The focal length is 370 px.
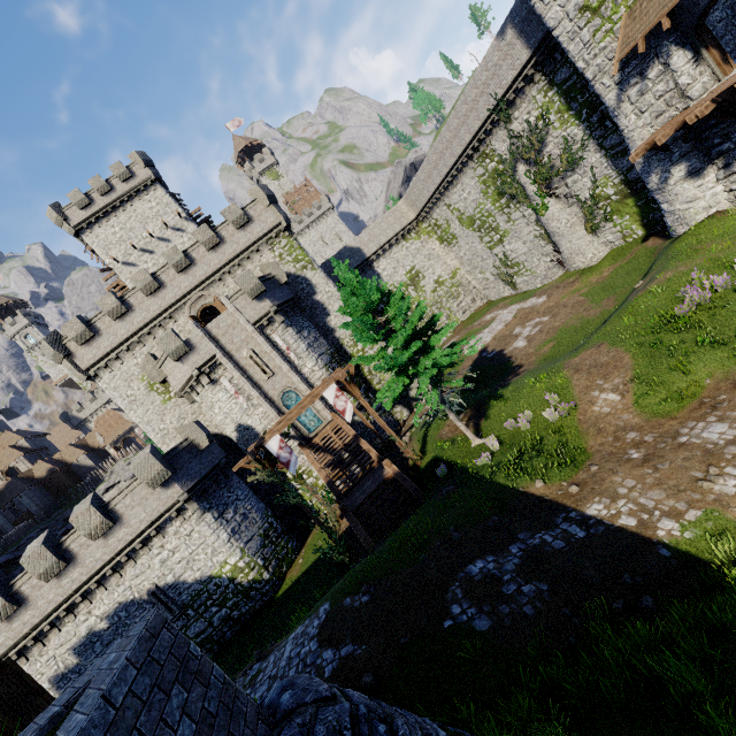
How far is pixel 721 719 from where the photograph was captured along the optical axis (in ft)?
16.9

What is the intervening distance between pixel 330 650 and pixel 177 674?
7.65 meters

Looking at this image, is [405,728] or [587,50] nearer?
[405,728]

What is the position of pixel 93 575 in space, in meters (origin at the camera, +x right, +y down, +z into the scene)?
(-15.52, 11.75, 20.83)

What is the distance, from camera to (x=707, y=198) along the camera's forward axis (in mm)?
18281

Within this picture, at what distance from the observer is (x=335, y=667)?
30.1 ft

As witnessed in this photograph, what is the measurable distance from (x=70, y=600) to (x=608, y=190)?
41627 millimetres

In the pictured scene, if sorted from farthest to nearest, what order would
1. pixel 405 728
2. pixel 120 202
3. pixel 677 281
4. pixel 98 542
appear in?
pixel 120 202
pixel 98 542
pixel 677 281
pixel 405 728

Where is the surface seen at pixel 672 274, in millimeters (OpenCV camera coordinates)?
(13871, -4274, 16781)

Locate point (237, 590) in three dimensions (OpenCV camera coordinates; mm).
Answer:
(-8064, 13747, 22734)

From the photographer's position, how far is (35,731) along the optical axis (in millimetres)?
3506

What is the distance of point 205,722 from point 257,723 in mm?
814

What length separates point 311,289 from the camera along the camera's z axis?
3238cm

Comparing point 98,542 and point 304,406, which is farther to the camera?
point 98,542

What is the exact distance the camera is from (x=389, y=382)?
18.9 metres

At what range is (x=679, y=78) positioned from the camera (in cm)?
1617

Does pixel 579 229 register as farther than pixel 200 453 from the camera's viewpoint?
Yes

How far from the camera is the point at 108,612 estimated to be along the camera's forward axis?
69.8 feet

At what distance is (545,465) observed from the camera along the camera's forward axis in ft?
43.9

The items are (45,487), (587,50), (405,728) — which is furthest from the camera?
(45,487)

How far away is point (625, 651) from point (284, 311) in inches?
1048

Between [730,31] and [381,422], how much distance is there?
2684 centimetres

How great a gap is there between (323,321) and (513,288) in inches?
824
